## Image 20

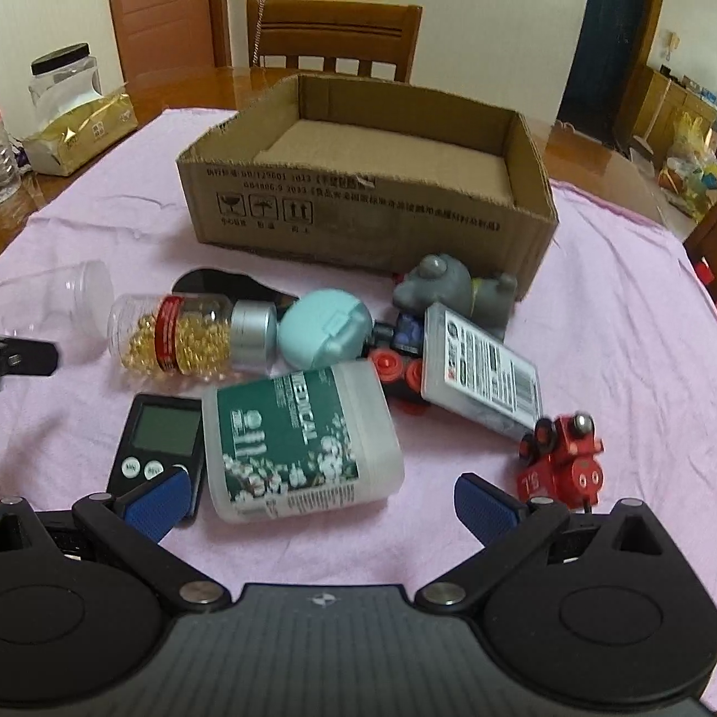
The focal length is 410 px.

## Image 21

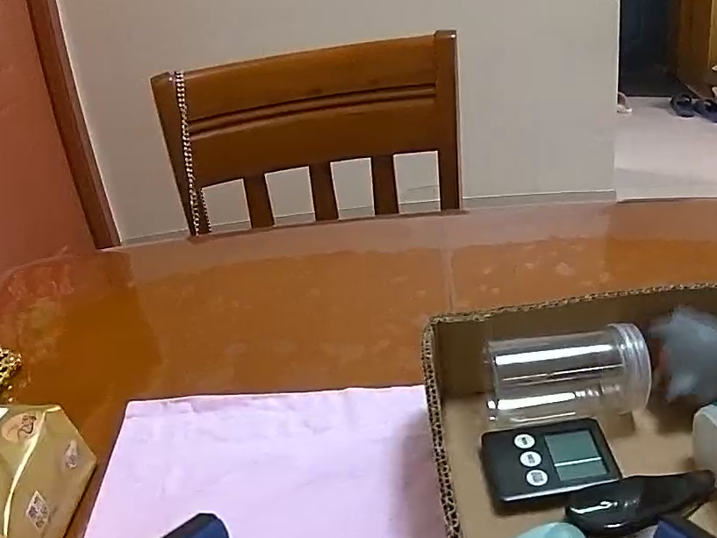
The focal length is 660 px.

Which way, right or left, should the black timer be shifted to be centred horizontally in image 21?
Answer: left
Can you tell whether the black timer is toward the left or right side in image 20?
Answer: left
